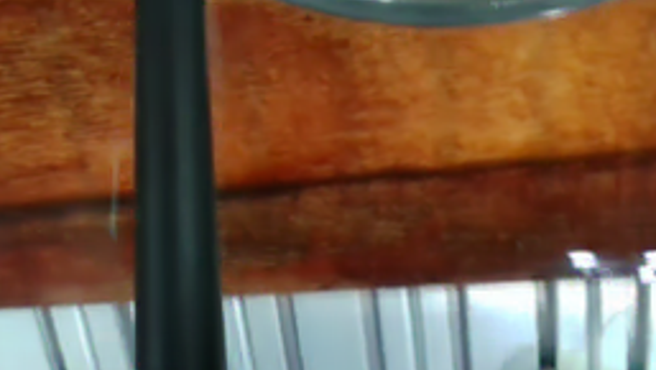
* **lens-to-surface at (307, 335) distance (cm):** 56.6
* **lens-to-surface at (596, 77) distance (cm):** 48.8
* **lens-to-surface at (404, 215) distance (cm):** 52.6
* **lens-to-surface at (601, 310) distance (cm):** 55.4
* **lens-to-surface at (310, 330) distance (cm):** 56.4
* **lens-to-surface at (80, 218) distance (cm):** 52.8
